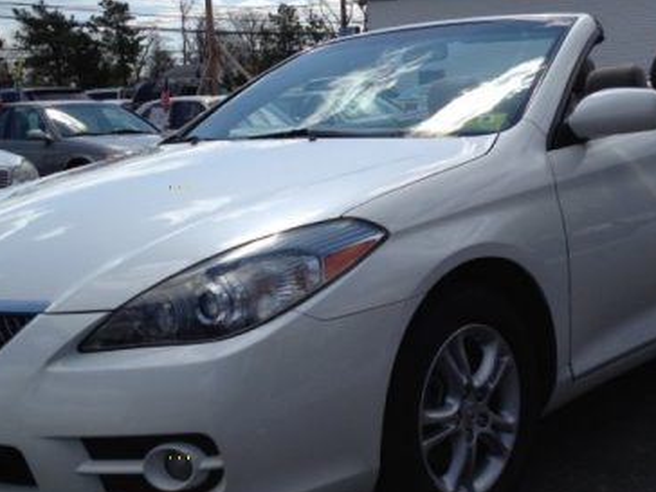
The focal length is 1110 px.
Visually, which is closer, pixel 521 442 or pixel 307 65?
pixel 521 442

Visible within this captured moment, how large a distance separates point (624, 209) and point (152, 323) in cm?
173

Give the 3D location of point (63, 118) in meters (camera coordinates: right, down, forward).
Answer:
(-3.16, -1.53, 13.56)

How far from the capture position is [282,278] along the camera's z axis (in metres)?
2.67

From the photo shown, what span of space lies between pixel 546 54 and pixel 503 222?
36.6 inches

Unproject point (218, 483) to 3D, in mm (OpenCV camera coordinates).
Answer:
(-250, 548, 2575)

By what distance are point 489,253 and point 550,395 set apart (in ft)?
1.93

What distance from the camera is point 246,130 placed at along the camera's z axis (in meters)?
4.18

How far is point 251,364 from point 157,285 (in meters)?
0.31

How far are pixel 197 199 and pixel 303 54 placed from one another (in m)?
1.77

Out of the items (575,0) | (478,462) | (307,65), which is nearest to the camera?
(478,462)

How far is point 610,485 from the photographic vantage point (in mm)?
3470

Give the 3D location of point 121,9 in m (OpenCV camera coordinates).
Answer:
(-12.48, -14.31, 68.46)

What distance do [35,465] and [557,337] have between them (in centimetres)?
158

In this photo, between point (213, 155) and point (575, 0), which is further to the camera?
point (575, 0)

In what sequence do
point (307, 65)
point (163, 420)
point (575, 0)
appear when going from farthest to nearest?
point (575, 0) > point (307, 65) > point (163, 420)

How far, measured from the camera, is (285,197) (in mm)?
2992

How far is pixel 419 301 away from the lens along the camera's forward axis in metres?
2.85

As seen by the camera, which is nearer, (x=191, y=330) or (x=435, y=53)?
(x=191, y=330)

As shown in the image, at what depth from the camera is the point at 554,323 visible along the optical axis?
10.9ft

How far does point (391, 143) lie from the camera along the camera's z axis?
11.4ft

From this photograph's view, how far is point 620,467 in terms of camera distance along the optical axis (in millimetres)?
3627

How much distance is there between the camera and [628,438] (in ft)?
12.8
